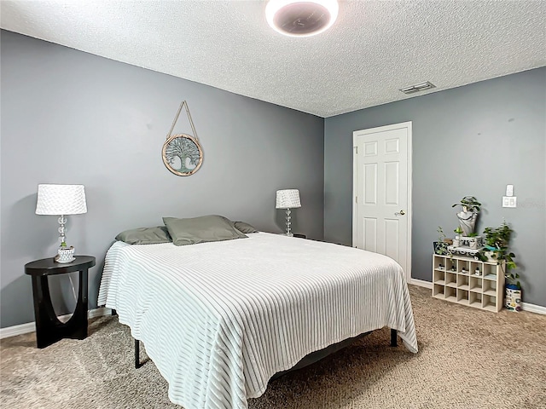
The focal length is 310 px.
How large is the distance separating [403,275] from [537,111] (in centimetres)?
235

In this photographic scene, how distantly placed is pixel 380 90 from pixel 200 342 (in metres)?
3.46

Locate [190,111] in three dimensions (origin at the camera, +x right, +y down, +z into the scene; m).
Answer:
(-0.92, -1.04, 3.42)

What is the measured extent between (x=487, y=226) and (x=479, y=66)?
1640 mm

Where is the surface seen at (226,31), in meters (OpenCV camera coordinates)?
(-0.35, -1.31, 2.32)

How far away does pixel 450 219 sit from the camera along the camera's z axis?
3619 millimetres

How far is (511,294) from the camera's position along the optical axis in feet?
9.87

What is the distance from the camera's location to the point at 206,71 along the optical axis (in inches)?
122

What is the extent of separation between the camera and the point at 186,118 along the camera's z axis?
3389mm

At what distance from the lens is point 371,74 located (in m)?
3.17

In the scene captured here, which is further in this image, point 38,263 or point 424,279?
point 424,279

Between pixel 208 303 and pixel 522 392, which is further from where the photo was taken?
pixel 522 392

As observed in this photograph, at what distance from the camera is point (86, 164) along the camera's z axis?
109 inches

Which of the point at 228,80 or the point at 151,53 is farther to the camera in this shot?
the point at 228,80

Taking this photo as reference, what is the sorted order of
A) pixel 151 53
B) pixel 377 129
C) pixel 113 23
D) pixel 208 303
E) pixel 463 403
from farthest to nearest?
pixel 377 129, pixel 151 53, pixel 113 23, pixel 463 403, pixel 208 303

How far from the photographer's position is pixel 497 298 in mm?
2971

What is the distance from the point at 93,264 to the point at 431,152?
380cm

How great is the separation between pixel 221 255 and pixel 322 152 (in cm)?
321

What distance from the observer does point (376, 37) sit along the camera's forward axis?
241cm

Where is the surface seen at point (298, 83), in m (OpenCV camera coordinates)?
(0.28, -1.37, 3.43)

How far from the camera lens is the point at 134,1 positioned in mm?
1965

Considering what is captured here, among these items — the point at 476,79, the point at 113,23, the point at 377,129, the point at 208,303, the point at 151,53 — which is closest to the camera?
the point at 208,303

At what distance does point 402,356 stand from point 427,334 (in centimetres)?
51
